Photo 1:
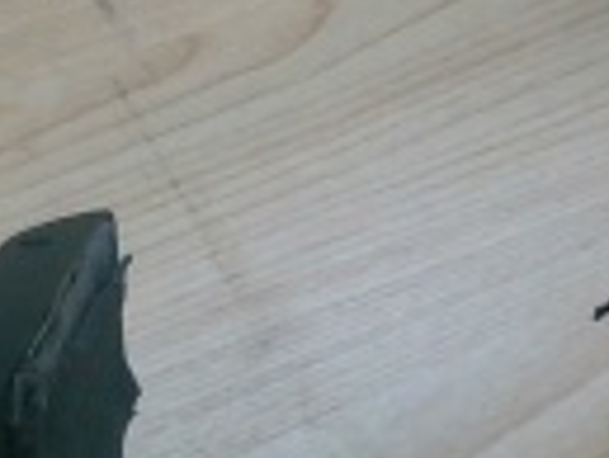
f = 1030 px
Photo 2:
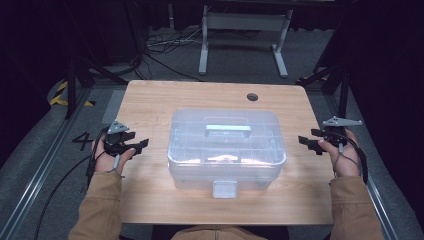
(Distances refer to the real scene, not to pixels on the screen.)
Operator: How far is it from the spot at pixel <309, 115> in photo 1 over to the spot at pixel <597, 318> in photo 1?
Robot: 7.4 cm
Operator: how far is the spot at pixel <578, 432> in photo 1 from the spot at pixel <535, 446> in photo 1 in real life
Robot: 0.9 cm
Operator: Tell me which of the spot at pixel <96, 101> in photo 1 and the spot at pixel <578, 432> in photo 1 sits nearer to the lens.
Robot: the spot at pixel <578, 432> in photo 1
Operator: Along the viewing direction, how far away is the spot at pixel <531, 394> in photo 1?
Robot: 18.5 cm
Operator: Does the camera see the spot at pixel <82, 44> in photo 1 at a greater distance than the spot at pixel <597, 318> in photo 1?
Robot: yes
